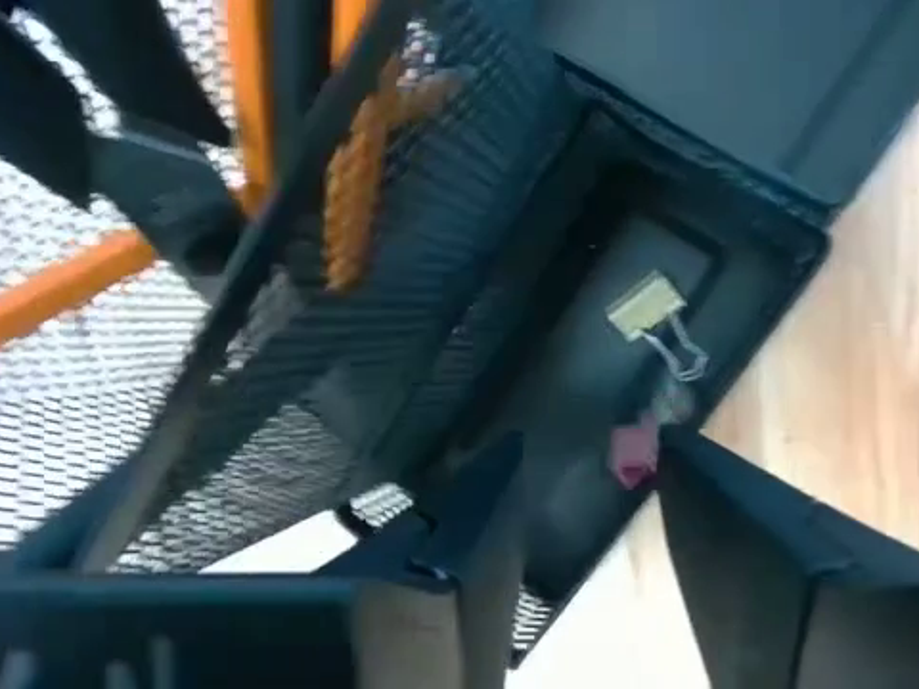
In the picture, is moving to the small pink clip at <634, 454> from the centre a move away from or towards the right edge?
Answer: towards
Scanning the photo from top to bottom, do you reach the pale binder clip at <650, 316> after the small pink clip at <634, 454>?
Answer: no
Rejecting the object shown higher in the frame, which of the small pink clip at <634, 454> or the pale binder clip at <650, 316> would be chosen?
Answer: the small pink clip
